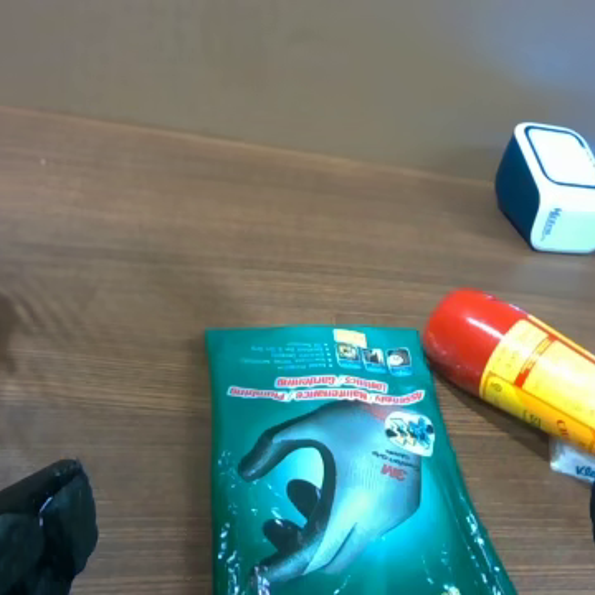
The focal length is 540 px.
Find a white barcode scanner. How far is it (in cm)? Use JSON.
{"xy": [551, 184], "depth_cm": 51.1}
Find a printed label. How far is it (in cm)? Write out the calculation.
Pixel: (546, 382)
Edges: (530, 424), (579, 347)
Apparent span = sqrt((579 - 530)**2 + (424 - 347)**2) = 91 px
Real span ~ 5.2 cm
Depth = focal length * real span / apparent span = 540 * 5.2 / 91 = 30.9 cm
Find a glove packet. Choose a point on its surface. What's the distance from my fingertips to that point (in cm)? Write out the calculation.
Where the fingertips would meet: pixel (348, 489), depth ~ 9.5 cm
Glove packet: pixel (344, 514), depth ~ 24.5 cm
Ahead = object depth - fingertip depth = 24.5 - 9.5 = 15.0 cm
Right of the fingertips ~ -0.3 cm
Down from the fingertips ~ 6.5 cm
Distance = sqrt(ahead**2 + right**2 + down**2) = sqrt(15.0**2 + (-0.3)**2 + 6.5**2) = 16.4 cm
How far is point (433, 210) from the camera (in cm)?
55.6
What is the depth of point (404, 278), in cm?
44.7
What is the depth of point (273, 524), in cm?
23.5
